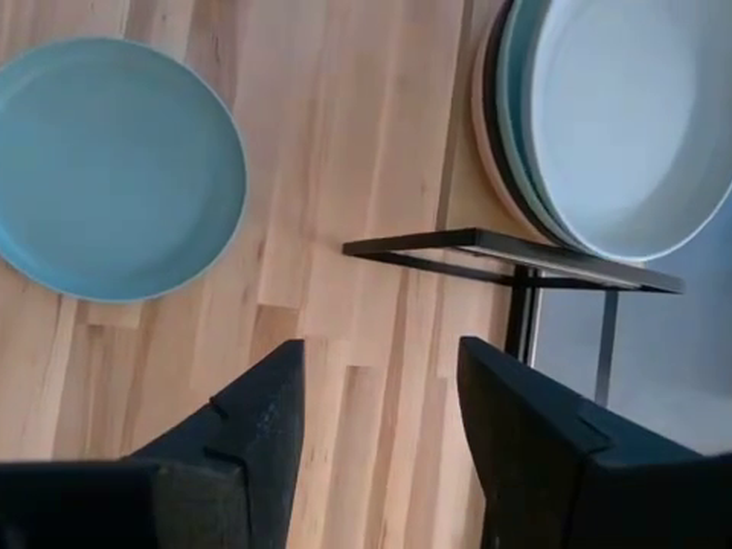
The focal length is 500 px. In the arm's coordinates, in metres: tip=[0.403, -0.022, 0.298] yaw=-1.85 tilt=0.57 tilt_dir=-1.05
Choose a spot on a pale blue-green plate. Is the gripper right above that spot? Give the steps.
Pale blue-green plate: at (104, 174)
Where the gripper would land: (191, 311)
Error right in the image ≈ -0.065 m
Error up in the image ≈ 0.101 m
Image right, in the arm's axes = (cos(yaw), sin(yaw)) = (cos(-1.85), sin(-1.85)) = (-0.276, -0.961)
Image up, in the arm's axes = (-sin(yaw), cos(yaw)) = (0.961, -0.276)
Move = error right × image right + error up × image up = -0.065 × (-0.276, -0.961) + 0.101 × (0.961, -0.276) = (0.115, 0.035) m
Goal = tip + move = (0.403, -0.022) + (0.115, 0.035) = (0.518, 0.013) m
Distance to move = √(0.115² + 0.035²) = 0.120 m
Lined up (within 0.02 m)? 0.120 ≥ 0.02, so no
